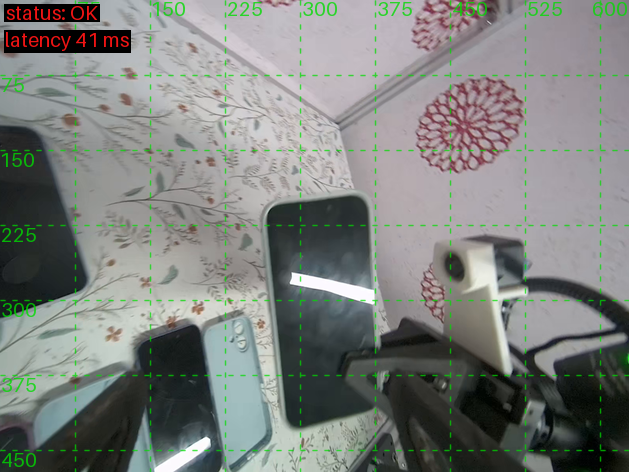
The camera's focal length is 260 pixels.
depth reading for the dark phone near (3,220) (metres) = 0.170
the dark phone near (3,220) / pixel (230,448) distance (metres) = 0.309
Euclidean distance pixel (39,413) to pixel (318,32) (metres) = 0.707
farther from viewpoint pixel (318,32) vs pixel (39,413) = pixel (318,32)
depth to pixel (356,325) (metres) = 0.191
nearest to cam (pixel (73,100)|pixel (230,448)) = pixel (73,100)
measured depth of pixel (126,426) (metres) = 0.072
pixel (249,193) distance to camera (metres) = 0.425
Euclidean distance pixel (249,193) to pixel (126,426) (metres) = 0.377
